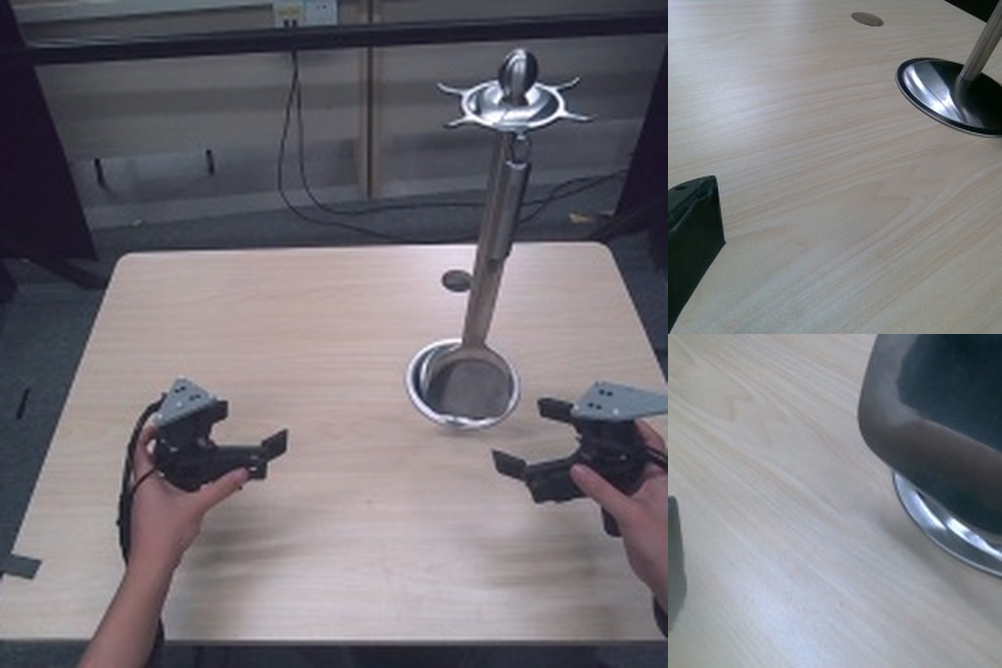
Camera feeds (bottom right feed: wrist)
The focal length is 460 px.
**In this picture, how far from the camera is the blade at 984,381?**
14.2 centimeters

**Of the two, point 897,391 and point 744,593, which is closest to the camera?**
Point 897,391

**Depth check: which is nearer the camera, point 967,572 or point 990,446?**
Point 990,446

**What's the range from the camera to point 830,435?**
27.1 centimeters

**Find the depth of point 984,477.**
15.1 centimeters

